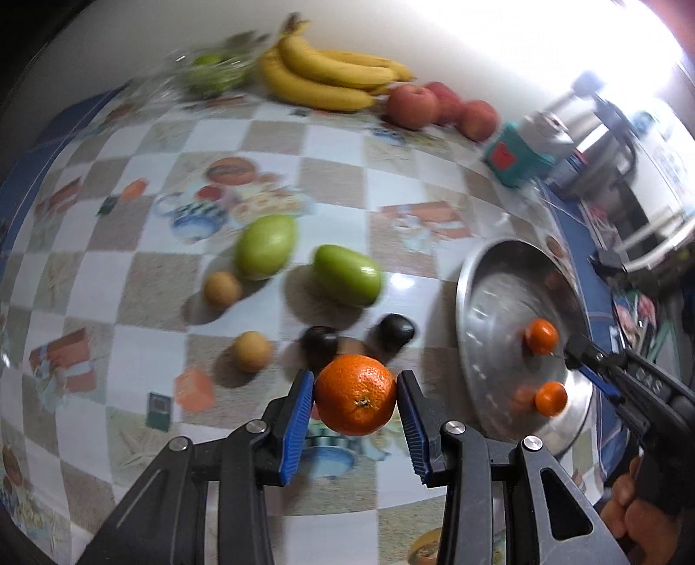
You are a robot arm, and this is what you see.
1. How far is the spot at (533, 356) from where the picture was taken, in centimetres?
23.6
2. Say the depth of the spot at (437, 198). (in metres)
0.268
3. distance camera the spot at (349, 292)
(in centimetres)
17.4
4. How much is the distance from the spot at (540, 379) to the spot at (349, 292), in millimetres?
230
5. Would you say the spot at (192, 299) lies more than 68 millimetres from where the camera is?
yes
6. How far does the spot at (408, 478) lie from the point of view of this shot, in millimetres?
164
